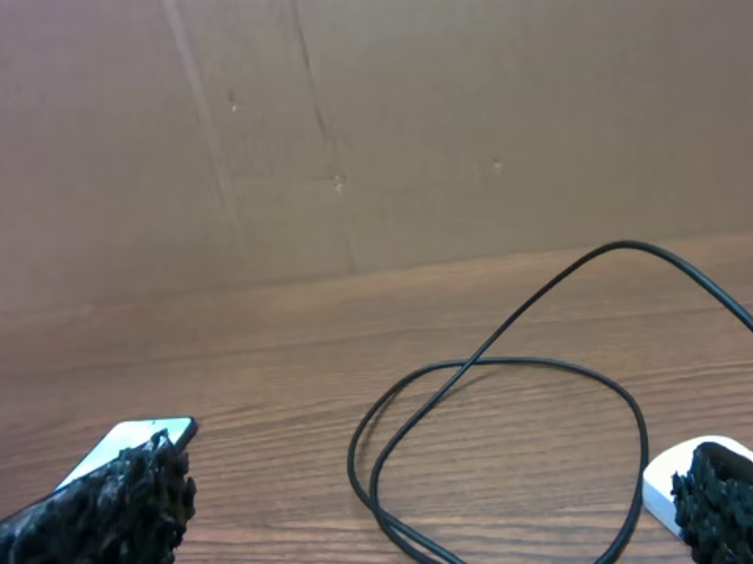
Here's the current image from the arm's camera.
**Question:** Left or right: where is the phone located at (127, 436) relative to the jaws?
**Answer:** left

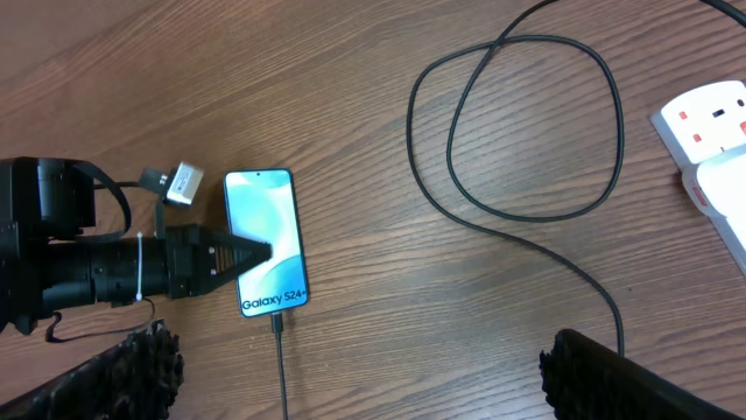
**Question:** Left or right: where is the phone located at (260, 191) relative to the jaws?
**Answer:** left

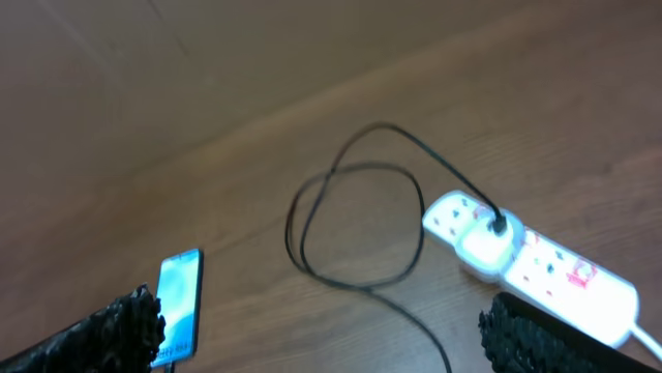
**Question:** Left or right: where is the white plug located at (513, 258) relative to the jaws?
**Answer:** right

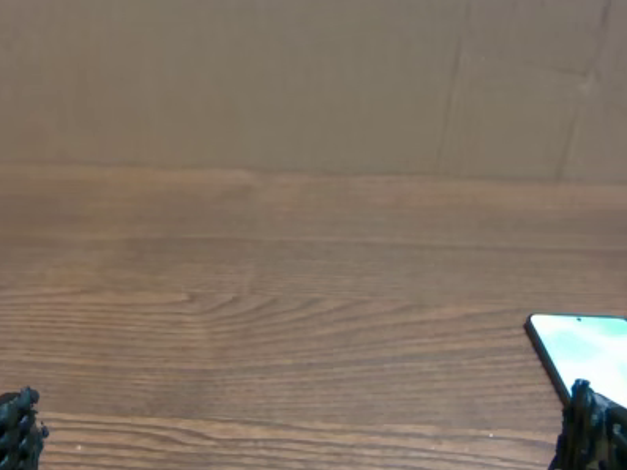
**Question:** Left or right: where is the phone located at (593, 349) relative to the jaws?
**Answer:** right

